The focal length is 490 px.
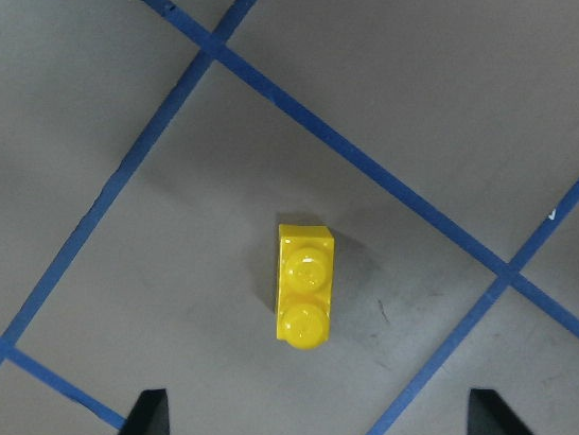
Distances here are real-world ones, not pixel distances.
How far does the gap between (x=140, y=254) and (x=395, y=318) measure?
0.561ft

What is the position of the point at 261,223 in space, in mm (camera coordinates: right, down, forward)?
(-18, 4, 311)

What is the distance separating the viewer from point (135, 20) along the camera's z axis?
286 mm

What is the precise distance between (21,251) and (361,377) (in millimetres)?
235

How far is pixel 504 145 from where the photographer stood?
309 millimetres

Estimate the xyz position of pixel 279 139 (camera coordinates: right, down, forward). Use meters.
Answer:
(-0.006, -0.048, 0.302)

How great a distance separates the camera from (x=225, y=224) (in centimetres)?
31.0

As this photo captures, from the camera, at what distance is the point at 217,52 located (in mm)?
291

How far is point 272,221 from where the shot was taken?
311 millimetres

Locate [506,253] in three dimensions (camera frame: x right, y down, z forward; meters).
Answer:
(0.141, 0.023, 0.322)

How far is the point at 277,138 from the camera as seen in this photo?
0.302m

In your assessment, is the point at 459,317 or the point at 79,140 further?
the point at 459,317

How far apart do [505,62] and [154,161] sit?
8.73 inches

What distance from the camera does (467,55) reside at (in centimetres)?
29.9

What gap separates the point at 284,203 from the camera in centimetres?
30.9

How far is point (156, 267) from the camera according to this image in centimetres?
31.3

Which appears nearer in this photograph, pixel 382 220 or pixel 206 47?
pixel 206 47

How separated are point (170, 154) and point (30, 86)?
0.090 meters

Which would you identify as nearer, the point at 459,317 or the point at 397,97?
the point at 397,97

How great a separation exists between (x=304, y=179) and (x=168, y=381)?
16.3cm

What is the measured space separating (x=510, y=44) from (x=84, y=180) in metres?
0.272
